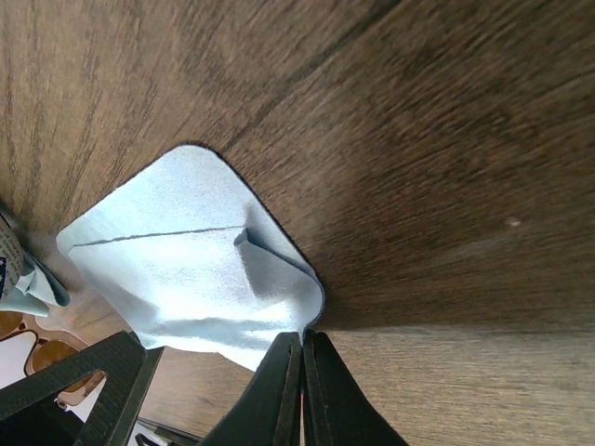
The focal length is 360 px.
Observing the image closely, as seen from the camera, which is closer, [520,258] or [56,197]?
[520,258]

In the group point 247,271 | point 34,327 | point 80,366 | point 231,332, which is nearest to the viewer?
point 247,271

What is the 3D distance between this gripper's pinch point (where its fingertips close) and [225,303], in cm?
3.0

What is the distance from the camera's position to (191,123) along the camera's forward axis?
0.07 metres

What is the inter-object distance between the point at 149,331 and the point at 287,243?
10.8cm

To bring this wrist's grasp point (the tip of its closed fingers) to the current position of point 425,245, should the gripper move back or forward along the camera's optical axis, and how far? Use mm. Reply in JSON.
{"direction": "back", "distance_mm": 31}

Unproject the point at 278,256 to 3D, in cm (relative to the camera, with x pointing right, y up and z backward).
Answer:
(-0.4, -0.8, -8.5)

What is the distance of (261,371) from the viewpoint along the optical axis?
0.07m

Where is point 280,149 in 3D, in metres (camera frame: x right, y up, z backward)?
(-0.003, 0.013, -0.065)

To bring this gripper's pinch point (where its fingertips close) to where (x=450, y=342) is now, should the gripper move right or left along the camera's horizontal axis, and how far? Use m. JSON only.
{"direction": "right", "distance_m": 0.032}

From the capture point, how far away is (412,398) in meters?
0.10

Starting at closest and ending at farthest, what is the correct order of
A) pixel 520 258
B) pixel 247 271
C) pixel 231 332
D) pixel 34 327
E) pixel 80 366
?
pixel 520 258 → pixel 247 271 → pixel 231 332 → pixel 80 366 → pixel 34 327

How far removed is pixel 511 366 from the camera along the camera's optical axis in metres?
0.07

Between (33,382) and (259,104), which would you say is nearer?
(259,104)

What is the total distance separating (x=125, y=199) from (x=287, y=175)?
0.06 m

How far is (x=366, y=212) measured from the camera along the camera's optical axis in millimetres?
66

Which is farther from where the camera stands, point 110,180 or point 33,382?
point 33,382

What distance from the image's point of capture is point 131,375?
0.14 m

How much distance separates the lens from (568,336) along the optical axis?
2.47 inches

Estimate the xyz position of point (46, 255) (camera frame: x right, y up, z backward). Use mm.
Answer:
(-131, -17, -189)

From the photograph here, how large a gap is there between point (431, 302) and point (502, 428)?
0.05 meters

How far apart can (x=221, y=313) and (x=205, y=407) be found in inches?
7.40

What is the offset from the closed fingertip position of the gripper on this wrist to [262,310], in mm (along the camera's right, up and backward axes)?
(-11, 10, -7)

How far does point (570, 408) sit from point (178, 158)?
9.9cm

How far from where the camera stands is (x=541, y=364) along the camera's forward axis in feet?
0.23

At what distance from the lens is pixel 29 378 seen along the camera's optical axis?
136mm

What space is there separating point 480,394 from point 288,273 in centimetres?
5.5
